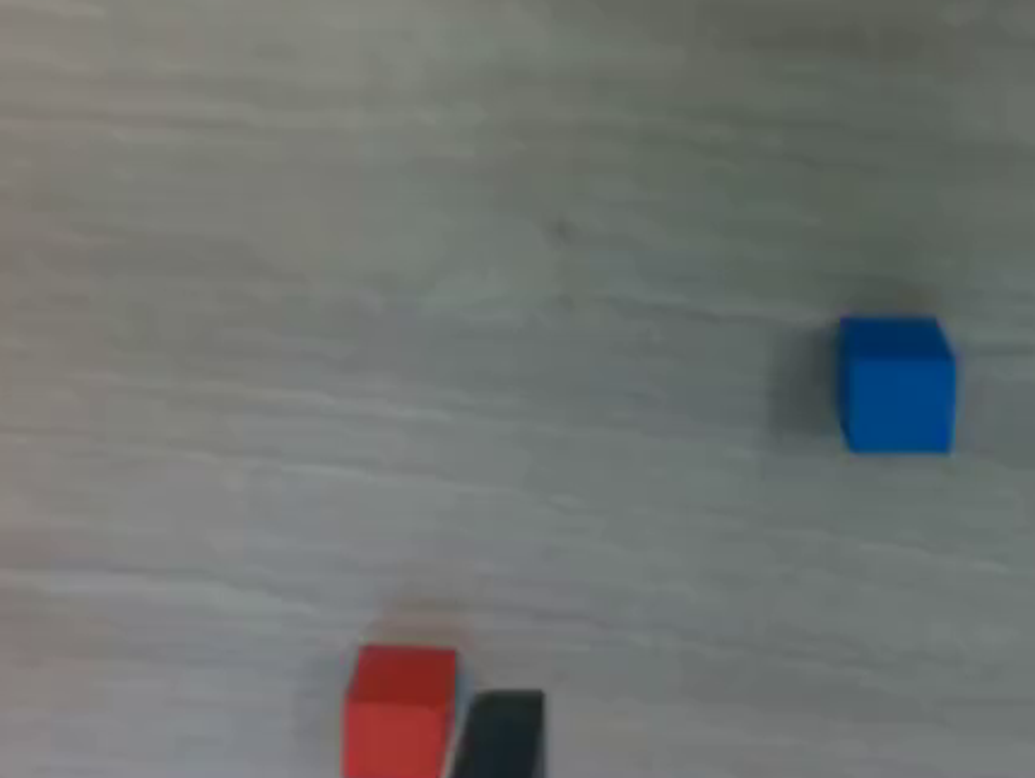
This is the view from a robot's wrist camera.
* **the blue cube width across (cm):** 2.7
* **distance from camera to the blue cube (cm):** 34.9
